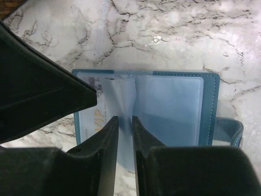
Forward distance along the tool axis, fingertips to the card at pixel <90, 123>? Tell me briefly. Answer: About 2.1 centimeters along the axis.
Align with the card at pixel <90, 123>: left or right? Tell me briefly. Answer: From what I can see, left.
